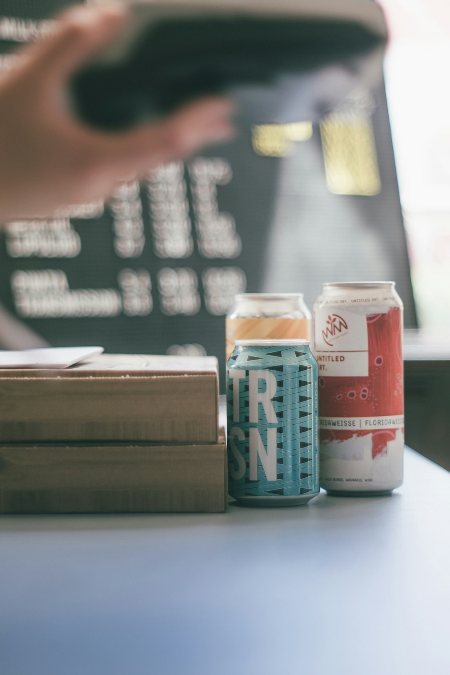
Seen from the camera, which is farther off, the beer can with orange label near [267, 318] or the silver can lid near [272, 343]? the beer can with orange label
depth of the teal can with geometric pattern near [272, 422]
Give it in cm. 76.2cm
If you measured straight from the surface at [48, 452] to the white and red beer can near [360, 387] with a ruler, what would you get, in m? 0.230m
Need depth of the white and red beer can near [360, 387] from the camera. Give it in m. 0.790m
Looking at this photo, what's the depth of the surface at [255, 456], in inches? 30.1in
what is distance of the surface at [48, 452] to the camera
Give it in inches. 30.2in
